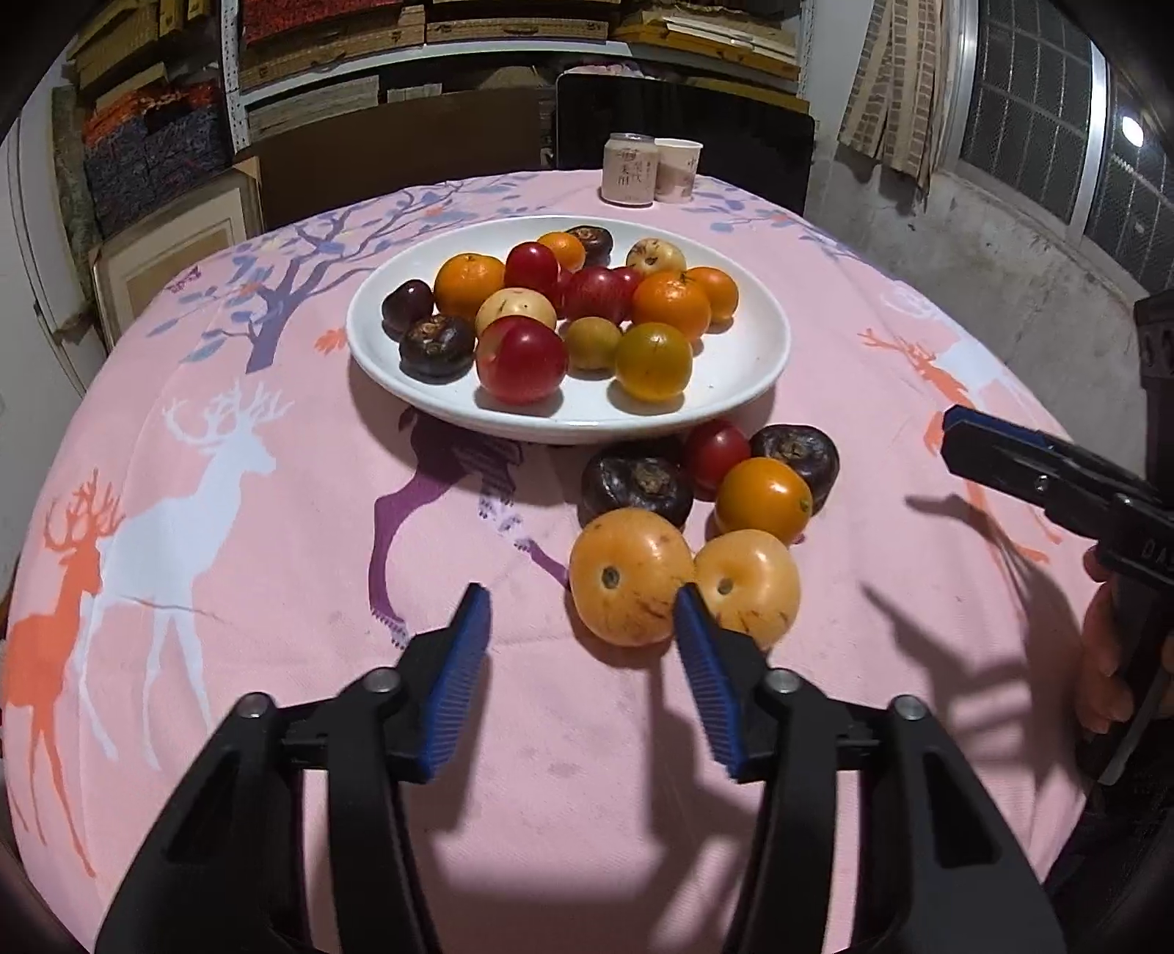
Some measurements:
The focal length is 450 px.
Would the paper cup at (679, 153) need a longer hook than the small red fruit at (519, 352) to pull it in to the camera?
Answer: yes
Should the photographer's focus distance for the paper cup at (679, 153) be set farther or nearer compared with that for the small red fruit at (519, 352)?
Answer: farther
